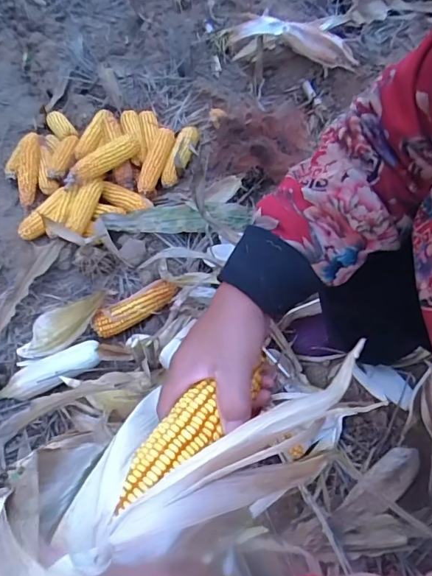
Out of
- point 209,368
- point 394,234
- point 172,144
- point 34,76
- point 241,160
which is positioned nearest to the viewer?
point 209,368

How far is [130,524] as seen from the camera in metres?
0.28

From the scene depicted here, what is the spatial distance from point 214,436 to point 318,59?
110.8 centimetres

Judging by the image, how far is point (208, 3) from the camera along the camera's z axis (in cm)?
148.1

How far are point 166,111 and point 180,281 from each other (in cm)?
61.9

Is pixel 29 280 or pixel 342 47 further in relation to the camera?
pixel 342 47

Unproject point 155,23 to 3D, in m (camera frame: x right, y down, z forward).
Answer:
(-0.193, -0.856, 1.459)

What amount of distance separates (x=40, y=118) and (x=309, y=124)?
76.4 cm

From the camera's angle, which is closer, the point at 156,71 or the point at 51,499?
the point at 51,499

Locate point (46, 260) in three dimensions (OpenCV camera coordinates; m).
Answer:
(-0.364, -0.060, 0.983)

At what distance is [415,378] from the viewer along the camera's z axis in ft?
2.48

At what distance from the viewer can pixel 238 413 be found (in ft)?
1.04

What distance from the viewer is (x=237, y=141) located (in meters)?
1.02

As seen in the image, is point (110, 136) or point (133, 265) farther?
point (110, 136)

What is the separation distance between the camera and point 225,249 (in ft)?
3.15

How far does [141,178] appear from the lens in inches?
42.42

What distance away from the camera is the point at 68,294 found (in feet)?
3.18

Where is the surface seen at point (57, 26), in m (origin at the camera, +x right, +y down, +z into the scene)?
(-0.562, -0.930, 1.607)

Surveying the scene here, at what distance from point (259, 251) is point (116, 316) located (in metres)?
0.58

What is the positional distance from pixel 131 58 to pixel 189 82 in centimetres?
31.4

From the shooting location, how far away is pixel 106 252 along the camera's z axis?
3.349 feet

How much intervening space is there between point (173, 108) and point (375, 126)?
3.248 feet

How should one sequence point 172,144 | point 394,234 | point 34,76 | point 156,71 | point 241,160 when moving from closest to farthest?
point 394,234
point 241,160
point 172,144
point 156,71
point 34,76
